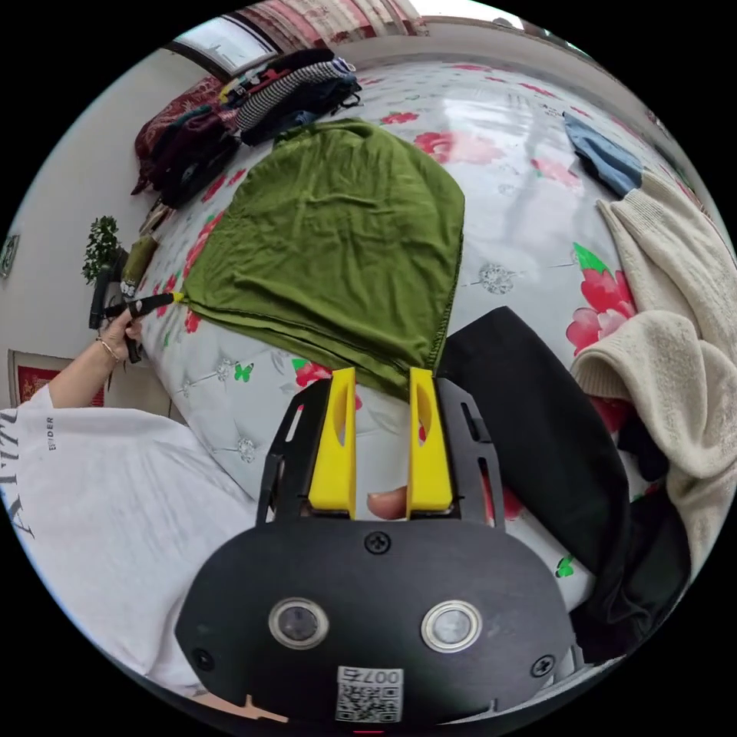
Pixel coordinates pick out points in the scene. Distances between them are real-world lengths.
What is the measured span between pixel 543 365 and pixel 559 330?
0.192ft

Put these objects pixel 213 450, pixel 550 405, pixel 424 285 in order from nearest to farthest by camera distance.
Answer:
pixel 550 405, pixel 424 285, pixel 213 450

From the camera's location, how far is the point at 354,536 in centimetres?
4.6

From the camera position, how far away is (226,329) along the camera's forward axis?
1.128ft

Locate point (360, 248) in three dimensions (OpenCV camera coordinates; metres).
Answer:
(-0.015, -0.185, 0.277)

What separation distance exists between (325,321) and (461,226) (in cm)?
23.0

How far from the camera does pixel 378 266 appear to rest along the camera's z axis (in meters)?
0.265

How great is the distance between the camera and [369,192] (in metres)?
0.279

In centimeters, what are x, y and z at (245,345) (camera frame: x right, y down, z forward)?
(-21.0, -5.4, 32.2)

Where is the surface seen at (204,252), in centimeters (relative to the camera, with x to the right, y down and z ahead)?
(-45.8, -34.2, 42.8)

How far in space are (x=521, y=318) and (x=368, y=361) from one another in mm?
189

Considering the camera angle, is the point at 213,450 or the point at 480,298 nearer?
the point at 480,298

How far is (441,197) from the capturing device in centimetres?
24.8

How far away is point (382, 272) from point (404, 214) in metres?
0.106

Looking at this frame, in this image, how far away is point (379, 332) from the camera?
0.819ft

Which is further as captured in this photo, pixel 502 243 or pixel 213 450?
pixel 213 450

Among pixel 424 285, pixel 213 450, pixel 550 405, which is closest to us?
pixel 550 405

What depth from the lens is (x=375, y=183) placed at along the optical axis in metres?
0.278

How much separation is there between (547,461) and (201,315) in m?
0.639

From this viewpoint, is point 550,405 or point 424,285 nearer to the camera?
point 550,405

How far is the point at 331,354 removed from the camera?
268 mm

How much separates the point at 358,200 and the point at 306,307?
0.205 meters

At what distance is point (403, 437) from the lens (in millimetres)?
238
